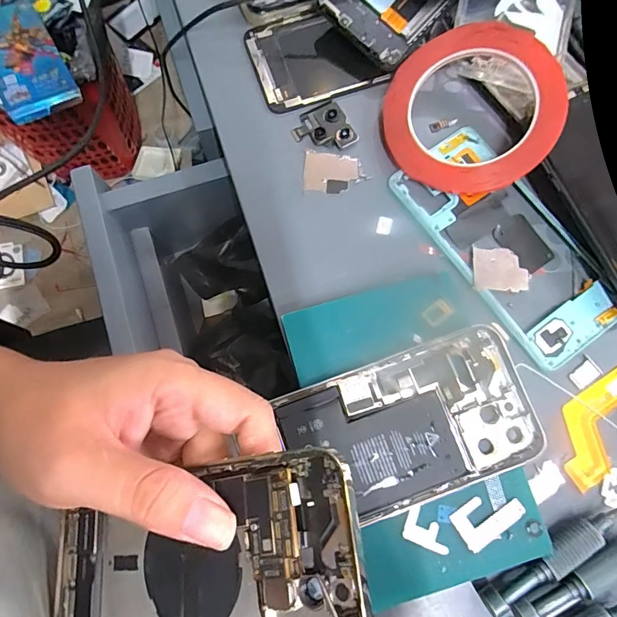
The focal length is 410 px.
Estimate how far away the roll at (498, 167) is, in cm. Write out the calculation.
Edges: (381, 107), (569, 107)
Physical size ≈ 12.2 cm
Apparent size = 569 − 381 = 188 px
Depth = focal length × physical size / apparent size = 410 × 12.2 / 188 = 26.6 cm
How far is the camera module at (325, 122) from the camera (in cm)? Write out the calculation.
Edges: (292, 135), (358, 136)
Physical size ≈ 4.6 cm
Apparent size = √((358 − 292)² + (136 − 135)²) = 66 px
Depth = focal length × physical size / apparent size = 410 × 4.6 / 66 = 28.6 cm
